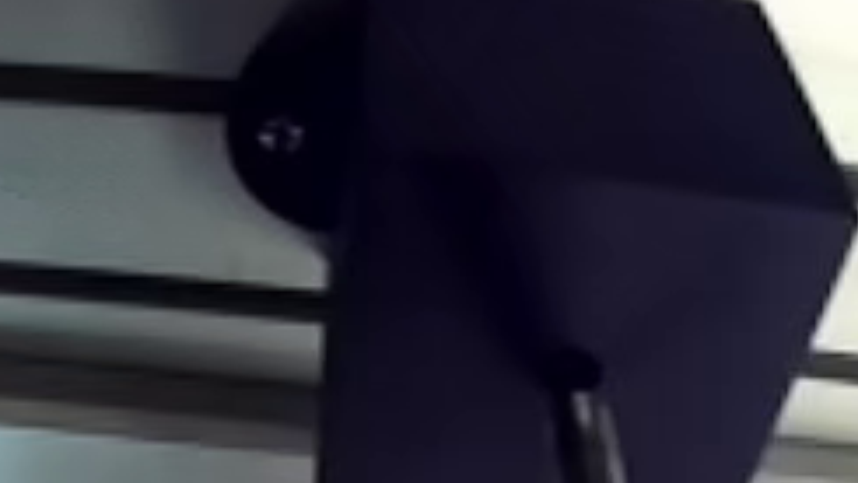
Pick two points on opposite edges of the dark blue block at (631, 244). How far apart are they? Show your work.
Real size ≈ 7.7 cm
Endpoints: (333, 232), (844, 254)
Size in pixels = √((844 - 333)² + (254 - 232)²) = 511 px
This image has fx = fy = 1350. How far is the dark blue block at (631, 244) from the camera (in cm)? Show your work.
Distance from the camera = focal length × real size / size in pixels = 1350 × 7.7 / 511 = 20.3 cm
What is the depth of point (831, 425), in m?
0.313
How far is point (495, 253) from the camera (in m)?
0.194
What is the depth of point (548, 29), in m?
0.214
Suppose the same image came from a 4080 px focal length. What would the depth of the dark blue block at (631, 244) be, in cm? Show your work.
Distance from the camera = focal length × real size / size in pixels = 4080 × 7.7 / 511 = 61.5 cm
